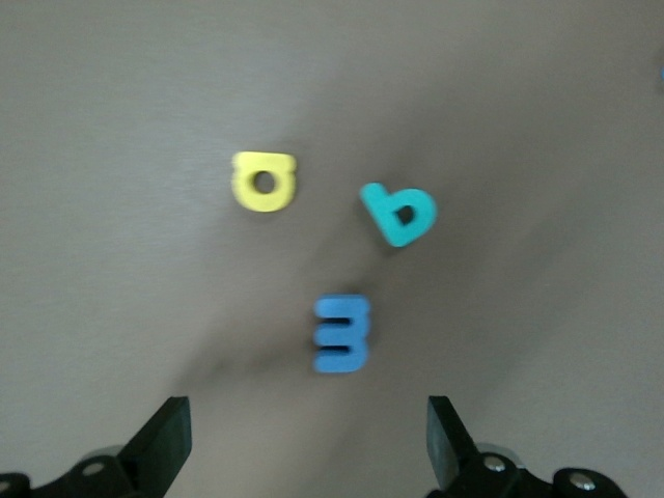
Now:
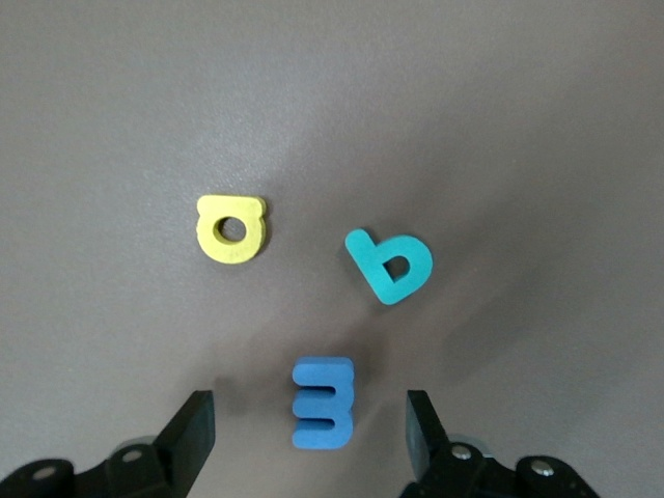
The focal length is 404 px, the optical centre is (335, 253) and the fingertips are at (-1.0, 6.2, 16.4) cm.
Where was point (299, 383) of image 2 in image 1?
[320, 316]
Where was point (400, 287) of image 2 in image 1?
[408, 233]
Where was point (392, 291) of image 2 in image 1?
[401, 235]
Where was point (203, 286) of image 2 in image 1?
[238, 233]
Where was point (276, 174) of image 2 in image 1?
[303, 134]
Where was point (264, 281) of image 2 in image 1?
[291, 227]
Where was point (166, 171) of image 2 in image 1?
[204, 131]
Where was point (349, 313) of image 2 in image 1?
[363, 255]
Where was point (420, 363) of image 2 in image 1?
[424, 296]
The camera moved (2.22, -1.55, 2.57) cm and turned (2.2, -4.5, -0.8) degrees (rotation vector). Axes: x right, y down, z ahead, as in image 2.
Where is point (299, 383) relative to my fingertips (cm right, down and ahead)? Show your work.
Match in image 1: (320, 316)
Lens distortion: small
With the camera's turn undone = (320, 316) rotated by (-2.2, 4.5, 0.8) degrees = (351, 332)
Parallax in x = 351 − 299 = 52 px
Pixels from centre = 351 − 335 = 16 px
Depth = (focal length × move right − pixels from centre × move ahead) ÷ parallax = (404 × 2.22 − 16 × 2.57) ÷ 52 = (896.88 − 41.12) ÷ 52 = 855.76 ÷ 52 = 16.5 cm
Right of the camera = (x − centre x) × depth ÷ focal length = (299 − 335) × 16.5 ÷ 404 = -1.5 cm
Down from the camera = (y − centre y) × depth ÷ focal length = (383 − 253) × 16.5 ÷ 404 = 5.3 cm
From the fingertips = (right, down, depth) − fingertips = (-1.5, 5.3, 16.5) − (-1.0, 6.2, 16.4) = (-0.5, -0.9, 0.1) cm
If I closed now, would that point be between the fingertips? yes
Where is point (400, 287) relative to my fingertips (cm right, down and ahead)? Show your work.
Match in image 1: (408, 233)
Lens distortion: small
With the camera's turn undone = (408, 233) rotated by (-2.2, 4.5, 0.8) degrees = (441, 250)
Parallax in x = 441 − 400 = 41 px
Pixels from centre = 441 − 335 = 106 px
Depth = (focal length × move right − pixels from centre × move ahead) ÷ parallax = (404 × 2.22 − 106 × 2.57) ÷ 41 = (896.88 − 272.42) ÷ 41 = 624.46 ÷ 41 = 15.2 cm
Right of the camera = (x − centre x) × depth ÷ focal length = (400 − 335) × 15.2 ÷ 404 = 2.4 cm
Down from the camera = (y − centre y) × depth ÷ focal length = (287 − 253) × 15.2 ÷ 404 = 1.3 cm
From the fingertips = (right, down, depth) − fingertips = (2.4, 1.3, 15.2) − (-1.0, 6.2, 16.4) = (3.4, -4.9, -1.2) cm
If I closed now, would that point be between the fingertips? no
